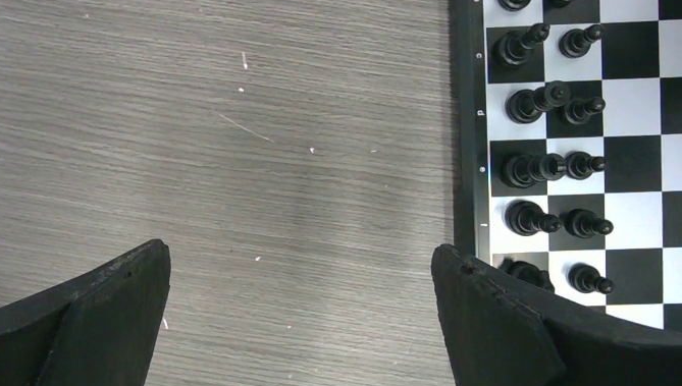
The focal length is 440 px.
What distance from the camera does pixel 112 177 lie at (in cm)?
25.8

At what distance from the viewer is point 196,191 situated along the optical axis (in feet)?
0.855

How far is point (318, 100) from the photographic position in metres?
0.264

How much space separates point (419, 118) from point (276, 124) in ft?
0.279

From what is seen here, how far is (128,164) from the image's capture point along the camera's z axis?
0.848ft

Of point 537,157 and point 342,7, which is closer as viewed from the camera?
point 537,157

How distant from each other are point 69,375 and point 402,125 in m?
0.218

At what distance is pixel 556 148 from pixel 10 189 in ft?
1.061

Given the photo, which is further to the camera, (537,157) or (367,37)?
(367,37)

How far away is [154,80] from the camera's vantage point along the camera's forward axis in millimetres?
259

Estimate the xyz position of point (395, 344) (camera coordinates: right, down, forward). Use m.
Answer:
(0.032, 0.092, 0.267)

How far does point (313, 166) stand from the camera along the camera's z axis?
264mm

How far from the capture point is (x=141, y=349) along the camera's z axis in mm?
119

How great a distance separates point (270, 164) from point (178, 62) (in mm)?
83

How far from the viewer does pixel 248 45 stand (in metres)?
0.261

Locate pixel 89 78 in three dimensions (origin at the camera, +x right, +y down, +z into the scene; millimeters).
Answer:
(-154, -70, 257)

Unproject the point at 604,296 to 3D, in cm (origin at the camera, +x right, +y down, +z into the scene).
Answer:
(14.6, 5.8, 25.6)

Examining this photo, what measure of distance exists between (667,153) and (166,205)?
0.287m

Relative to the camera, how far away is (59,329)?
0.260 ft

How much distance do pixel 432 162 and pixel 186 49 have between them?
16.3 centimetres
